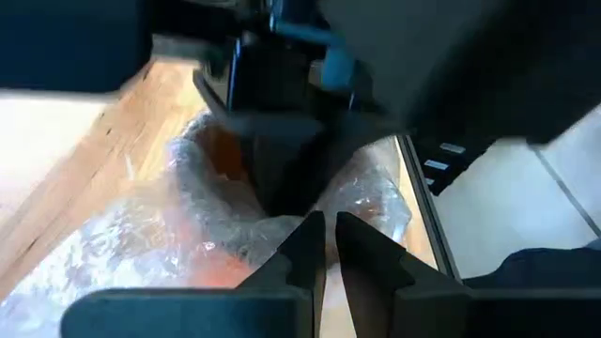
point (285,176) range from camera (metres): 0.121
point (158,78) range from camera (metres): 0.280
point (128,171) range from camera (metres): 0.210
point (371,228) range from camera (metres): 0.090
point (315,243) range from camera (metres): 0.078
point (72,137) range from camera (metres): 0.213
